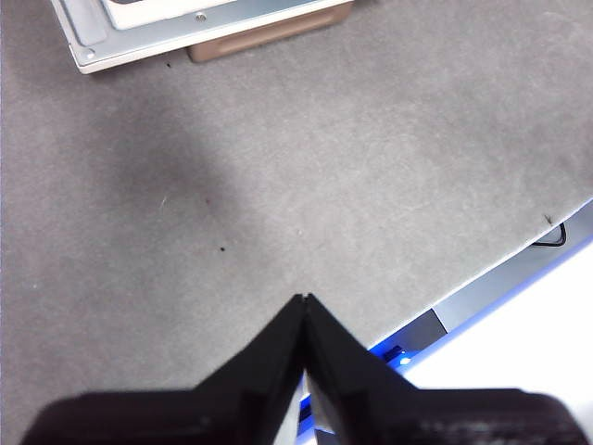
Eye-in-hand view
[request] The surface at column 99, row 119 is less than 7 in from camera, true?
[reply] no
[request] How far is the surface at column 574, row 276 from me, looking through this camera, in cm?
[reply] Its depth is about 34 cm.
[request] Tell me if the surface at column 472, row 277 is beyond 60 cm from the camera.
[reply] no
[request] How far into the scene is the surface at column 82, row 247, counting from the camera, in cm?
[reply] It's 27 cm away.
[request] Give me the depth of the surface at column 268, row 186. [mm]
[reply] It's 309 mm away.
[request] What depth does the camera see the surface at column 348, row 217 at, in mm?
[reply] It's about 315 mm away.
